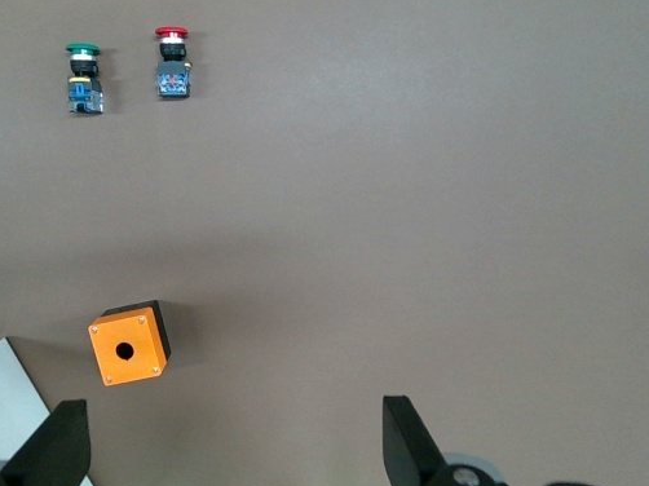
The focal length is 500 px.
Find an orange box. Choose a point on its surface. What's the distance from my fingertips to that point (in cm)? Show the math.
Where the fingertips would meet: pixel (236, 406), depth ~ 16.4 cm
Orange box: pixel (129, 339), depth ~ 59.3 cm
Forward = object depth - fingertip depth = 59.3 - 16.4 = 42.9 cm
Right of the fingertips ~ -15.5 cm
Down from the fingertips ~ 7.7 cm
Straight-line distance = sqrt(forward**2 + right**2 + down**2) = sqrt(42.9**2 + (-15.5)**2 + 7.7**2) = 46.3 cm
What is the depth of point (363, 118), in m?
0.613
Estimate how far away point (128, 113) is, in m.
0.616
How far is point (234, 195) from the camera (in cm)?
62.9
